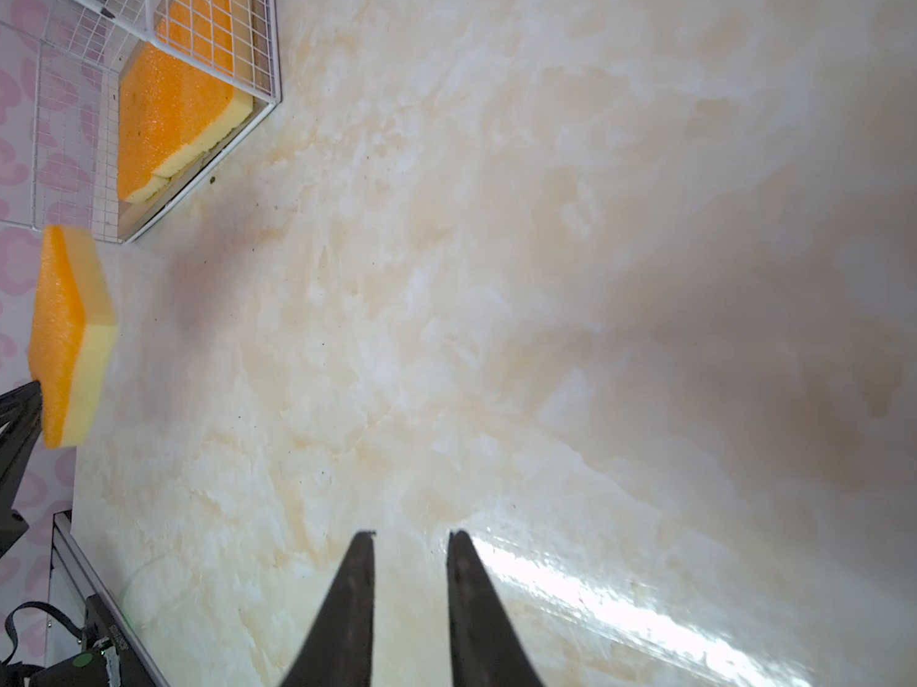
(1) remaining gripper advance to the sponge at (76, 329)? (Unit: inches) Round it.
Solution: 5 in
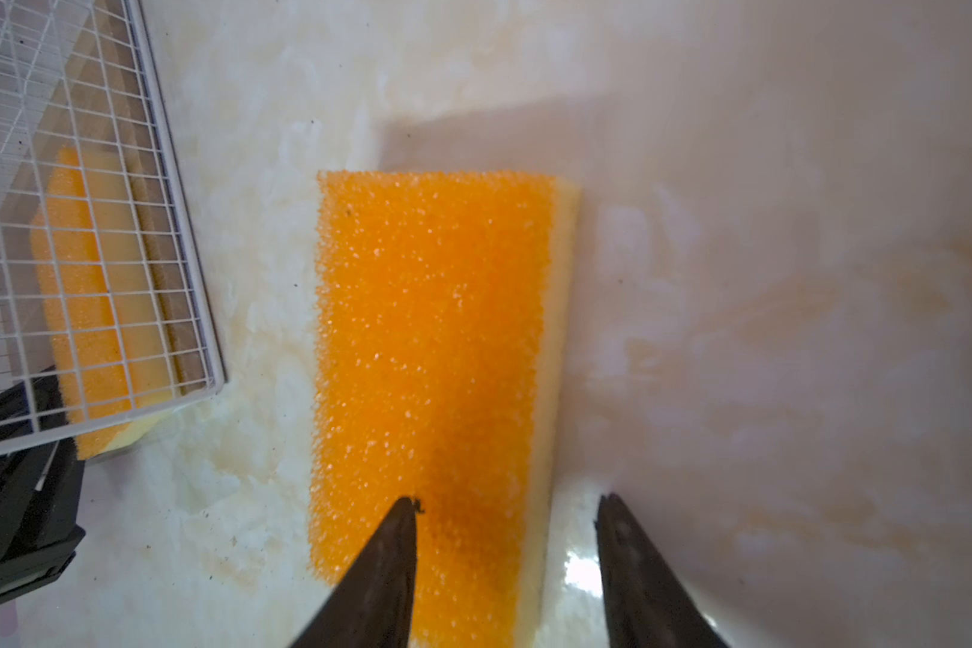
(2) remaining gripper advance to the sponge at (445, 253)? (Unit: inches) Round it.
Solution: 1 in
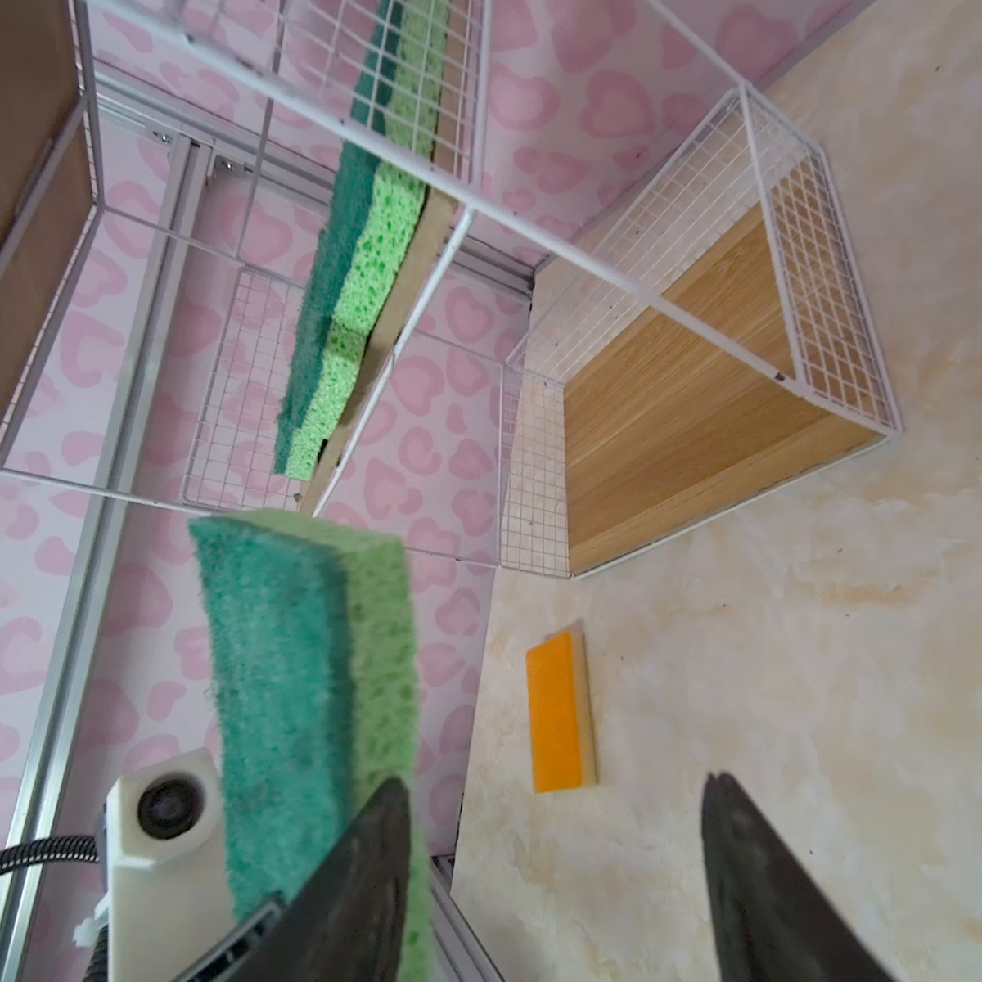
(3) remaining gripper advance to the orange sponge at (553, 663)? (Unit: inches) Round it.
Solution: 12 in
